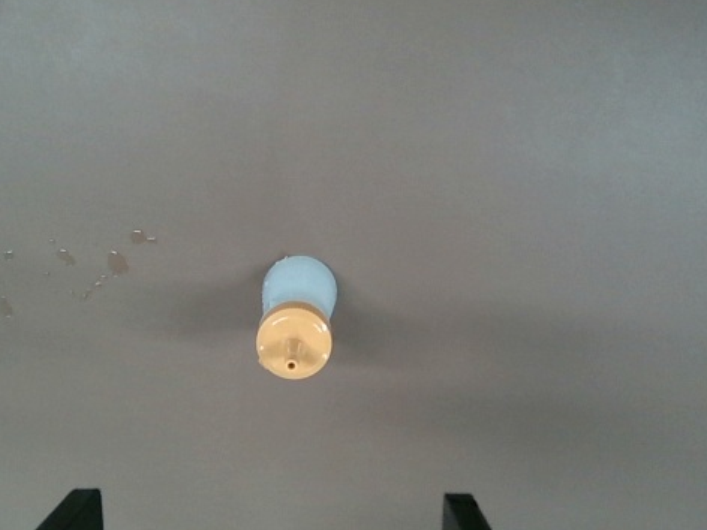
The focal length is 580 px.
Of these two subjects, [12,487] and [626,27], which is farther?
[12,487]

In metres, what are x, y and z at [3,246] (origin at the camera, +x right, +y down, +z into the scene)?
(-0.332, -0.018, 0.529)

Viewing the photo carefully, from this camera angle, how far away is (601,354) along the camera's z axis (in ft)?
1.939

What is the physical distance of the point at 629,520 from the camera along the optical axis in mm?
630

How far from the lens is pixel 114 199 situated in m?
0.529

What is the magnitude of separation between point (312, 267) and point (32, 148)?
0.913 feet

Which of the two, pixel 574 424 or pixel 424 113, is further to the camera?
pixel 574 424

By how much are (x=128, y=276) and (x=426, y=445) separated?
1.131ft

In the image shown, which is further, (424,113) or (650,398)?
(650,398)

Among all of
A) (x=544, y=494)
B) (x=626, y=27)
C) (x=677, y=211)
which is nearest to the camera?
(x=626, y=27)

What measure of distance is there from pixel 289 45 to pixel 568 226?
307mm

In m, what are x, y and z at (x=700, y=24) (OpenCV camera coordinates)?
(0.303, -0.210, 0.537)

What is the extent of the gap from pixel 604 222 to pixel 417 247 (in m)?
0.179

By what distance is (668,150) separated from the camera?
55.7cm

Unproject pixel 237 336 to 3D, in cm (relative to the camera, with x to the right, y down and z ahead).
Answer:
(-11.4, 7.0, 56.1)

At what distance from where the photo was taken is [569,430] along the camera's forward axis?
0.605 m

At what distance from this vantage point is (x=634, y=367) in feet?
1.956

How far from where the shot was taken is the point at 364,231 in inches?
21.69

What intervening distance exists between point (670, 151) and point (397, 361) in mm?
319

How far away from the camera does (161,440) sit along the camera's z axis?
1.893ft

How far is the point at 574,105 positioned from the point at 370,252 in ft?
0.741

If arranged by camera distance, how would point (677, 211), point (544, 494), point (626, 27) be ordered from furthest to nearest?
point (544, 494), point (677, 211), point (626, 27)

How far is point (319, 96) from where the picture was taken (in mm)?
525
